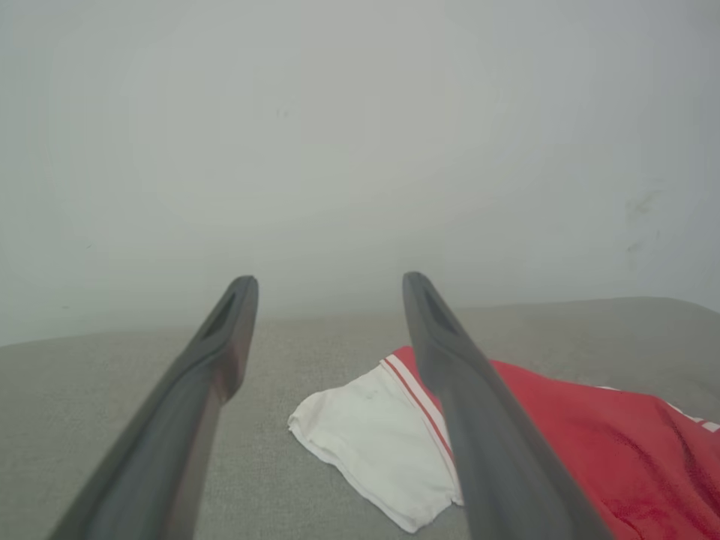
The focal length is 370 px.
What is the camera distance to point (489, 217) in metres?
0.68

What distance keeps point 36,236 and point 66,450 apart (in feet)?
1.35

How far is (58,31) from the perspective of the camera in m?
0.43

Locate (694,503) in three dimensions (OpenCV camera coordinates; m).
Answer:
(0.212, 0.149, 0.229)

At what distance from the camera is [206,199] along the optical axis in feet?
1.84

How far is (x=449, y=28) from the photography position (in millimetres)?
537

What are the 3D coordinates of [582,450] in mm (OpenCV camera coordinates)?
(167, 136, 279)

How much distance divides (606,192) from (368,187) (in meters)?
0.48

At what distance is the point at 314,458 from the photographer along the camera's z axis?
0.29m

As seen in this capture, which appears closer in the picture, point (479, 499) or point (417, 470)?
point (479, 499)

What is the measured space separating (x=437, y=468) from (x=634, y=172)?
0.73 meters

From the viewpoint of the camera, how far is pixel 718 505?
0.765ft

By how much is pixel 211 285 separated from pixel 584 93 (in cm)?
72.4

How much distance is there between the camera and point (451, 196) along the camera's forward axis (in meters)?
0.65

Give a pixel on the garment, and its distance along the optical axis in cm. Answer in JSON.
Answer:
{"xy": [618, 443], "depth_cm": 27.6}

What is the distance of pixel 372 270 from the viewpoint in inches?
26.49

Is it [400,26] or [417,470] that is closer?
[417,470]
